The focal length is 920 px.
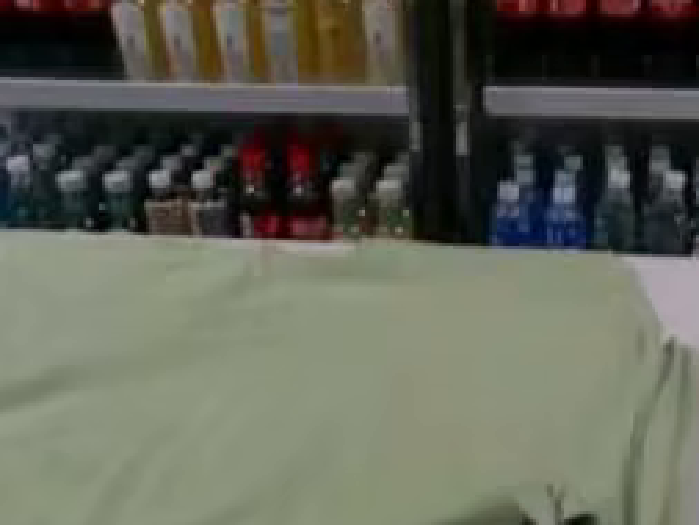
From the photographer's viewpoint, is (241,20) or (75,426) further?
(241,20)

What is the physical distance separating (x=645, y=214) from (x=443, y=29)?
397mm

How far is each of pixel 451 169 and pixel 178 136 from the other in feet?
1.98

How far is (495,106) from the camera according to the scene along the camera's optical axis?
4.272ft

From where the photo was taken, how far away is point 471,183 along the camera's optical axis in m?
1.32

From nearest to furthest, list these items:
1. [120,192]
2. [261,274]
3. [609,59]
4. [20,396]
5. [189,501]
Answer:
[189,501]
[20,396]
[261,274]
[609,59]
[120,192]

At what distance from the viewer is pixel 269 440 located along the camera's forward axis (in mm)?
447

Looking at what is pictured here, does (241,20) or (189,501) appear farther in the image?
(241,20)

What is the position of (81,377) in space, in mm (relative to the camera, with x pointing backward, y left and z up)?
(-514, 138, -62)

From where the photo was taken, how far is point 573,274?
576 millimetres

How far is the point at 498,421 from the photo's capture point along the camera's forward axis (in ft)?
1.45

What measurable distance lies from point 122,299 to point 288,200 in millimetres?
894

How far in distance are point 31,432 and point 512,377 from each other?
0.24m

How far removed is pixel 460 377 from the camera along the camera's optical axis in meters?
0.48

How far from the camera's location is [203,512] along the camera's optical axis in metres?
0.41

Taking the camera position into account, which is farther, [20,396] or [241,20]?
[241,20]

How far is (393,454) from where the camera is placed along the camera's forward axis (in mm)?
426

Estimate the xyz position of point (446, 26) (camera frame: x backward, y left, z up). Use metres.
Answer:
(-1.220, -0.129, 0.305)

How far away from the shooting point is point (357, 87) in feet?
4.51

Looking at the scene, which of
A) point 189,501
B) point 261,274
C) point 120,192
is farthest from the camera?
point 120,192

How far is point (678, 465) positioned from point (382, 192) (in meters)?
1.05

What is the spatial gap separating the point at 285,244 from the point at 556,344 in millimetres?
239

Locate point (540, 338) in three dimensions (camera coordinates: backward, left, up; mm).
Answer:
(-508, -107, -42)
